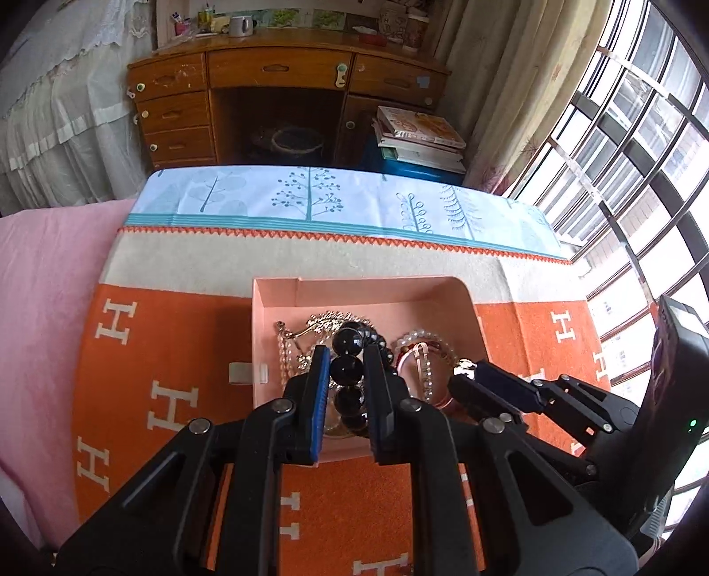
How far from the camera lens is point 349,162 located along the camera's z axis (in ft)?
3.44

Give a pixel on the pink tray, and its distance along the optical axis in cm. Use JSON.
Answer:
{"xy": [275, 292], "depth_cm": 20.9}

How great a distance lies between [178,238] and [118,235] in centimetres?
9.5

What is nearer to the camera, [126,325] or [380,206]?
[126,325]

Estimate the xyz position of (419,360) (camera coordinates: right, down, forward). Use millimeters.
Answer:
(63, 73, 226)

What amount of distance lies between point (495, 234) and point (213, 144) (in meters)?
1.05

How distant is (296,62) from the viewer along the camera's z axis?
0.68 m

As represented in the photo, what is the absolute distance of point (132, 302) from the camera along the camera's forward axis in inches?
8.13

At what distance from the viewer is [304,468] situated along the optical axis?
0.551 feet

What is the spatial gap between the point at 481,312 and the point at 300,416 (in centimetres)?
25.2

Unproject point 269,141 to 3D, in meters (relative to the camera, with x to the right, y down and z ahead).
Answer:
(-0.357, -0.619, 1.090)

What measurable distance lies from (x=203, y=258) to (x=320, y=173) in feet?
0.62

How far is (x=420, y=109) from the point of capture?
84.6cm

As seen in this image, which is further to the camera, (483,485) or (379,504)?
(379,504)

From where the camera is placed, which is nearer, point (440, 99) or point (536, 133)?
point (536, 133)

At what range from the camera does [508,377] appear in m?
0.14

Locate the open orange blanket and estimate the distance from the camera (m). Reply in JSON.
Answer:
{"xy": [137, 425], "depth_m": 0.153}

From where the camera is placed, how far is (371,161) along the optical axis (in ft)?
2.71

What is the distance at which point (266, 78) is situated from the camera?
2.344 ft
